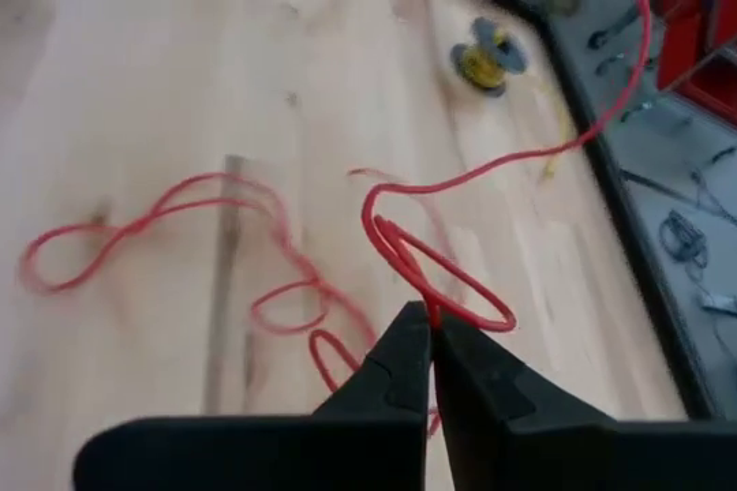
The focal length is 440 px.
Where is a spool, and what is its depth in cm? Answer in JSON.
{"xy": [483, 60], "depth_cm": 40.9}
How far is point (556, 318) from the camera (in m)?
0.32
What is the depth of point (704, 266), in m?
2.33
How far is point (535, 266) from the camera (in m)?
0.34
